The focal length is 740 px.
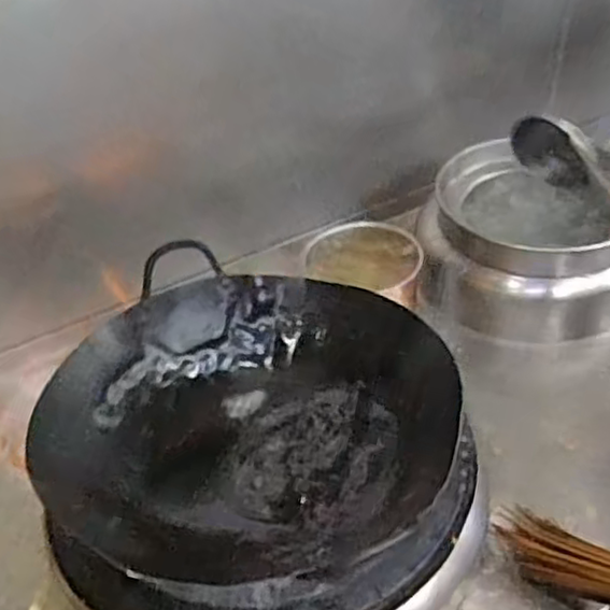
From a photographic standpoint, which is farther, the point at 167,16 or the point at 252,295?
the point at 167,16

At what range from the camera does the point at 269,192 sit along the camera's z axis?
1249 mm

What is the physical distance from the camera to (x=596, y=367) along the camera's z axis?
100.1 cm

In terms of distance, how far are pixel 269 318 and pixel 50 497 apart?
328 mm

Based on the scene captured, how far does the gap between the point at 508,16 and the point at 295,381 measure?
0.838 m

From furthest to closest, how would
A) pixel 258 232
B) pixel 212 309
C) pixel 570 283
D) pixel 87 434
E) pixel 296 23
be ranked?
pixel 258 232, pixel 296 23, pixel 570 283, pixel 212 309, pixel 87 434

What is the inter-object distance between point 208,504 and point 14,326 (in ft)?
1.604

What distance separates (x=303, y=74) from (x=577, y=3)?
0.582 meters

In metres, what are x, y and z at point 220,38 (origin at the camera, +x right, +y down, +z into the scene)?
(-0.116, -0.370, 1.068)

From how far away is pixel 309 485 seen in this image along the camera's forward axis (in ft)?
2.510

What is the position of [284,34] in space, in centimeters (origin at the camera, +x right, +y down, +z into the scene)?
(-2.7, -39.1, 110.6)

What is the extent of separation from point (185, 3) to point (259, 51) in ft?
0.448

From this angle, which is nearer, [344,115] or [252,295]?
[252,295]

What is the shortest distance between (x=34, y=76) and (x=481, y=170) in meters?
0.657

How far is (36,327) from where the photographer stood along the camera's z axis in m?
1.111

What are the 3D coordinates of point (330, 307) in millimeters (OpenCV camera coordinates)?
(33, 4, 913)

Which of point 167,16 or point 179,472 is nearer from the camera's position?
point 179,472

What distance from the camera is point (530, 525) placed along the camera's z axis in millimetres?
783

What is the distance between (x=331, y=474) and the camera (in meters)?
0.768

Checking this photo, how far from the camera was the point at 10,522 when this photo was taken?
88.8 centimetres

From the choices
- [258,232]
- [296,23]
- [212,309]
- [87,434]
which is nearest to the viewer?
[87,434]

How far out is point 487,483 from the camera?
842mm

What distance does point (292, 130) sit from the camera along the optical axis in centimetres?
123.5
